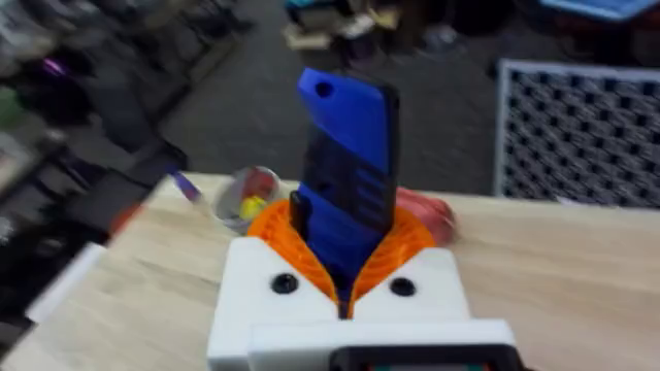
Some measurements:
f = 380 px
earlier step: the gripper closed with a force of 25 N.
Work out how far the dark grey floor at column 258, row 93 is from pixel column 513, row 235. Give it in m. 3.28
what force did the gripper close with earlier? It closed with a force of 25 N.
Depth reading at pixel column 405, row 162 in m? 2.21
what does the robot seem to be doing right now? holding an object above a table
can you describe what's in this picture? A white and orange gripper holds a blue and black object over a light wooden table, with a metal container behind it and a blurry, cluttered room in the background.
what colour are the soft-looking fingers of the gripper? The gripper's fingers are orange.
